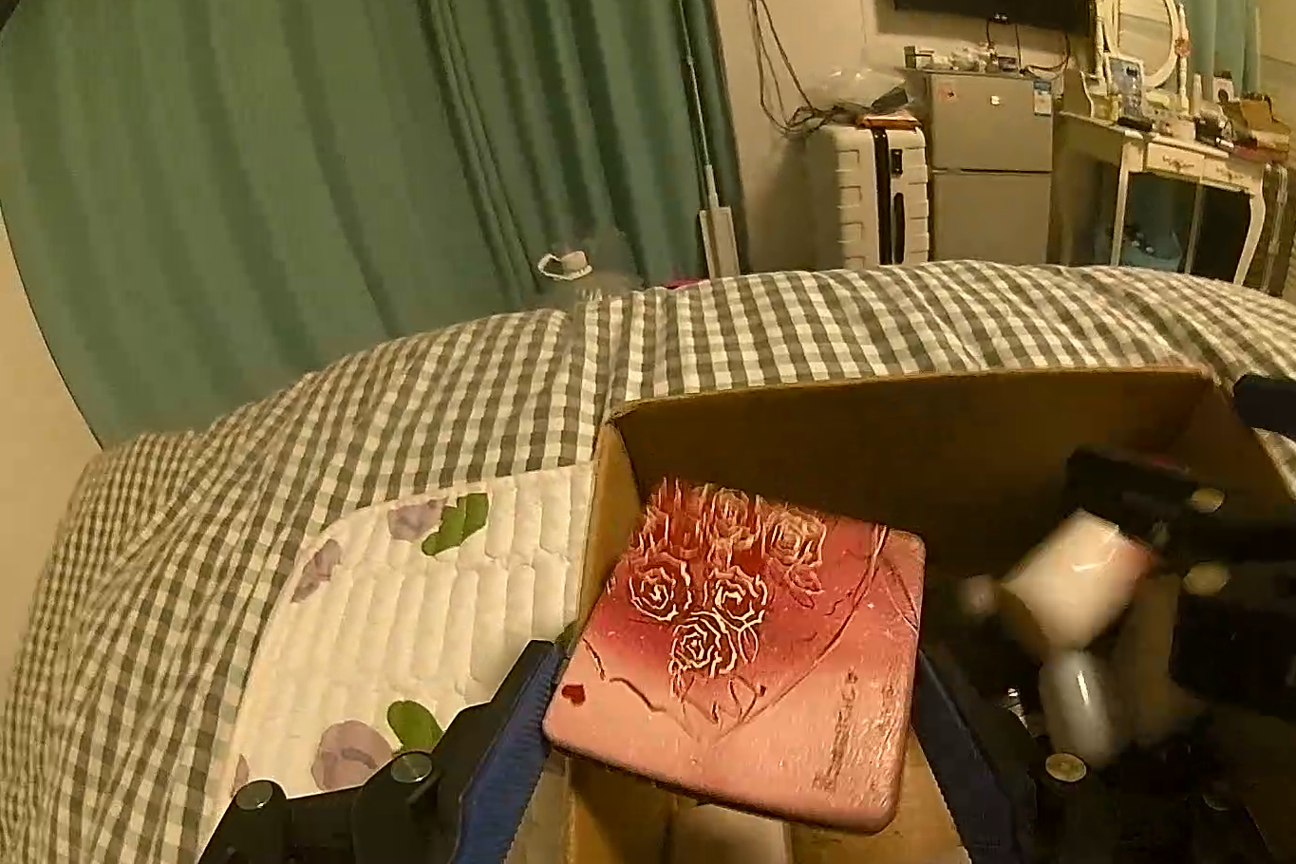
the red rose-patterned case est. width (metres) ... 0.065
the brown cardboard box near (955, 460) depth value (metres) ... 0.192
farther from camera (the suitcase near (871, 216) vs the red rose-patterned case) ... suitcase
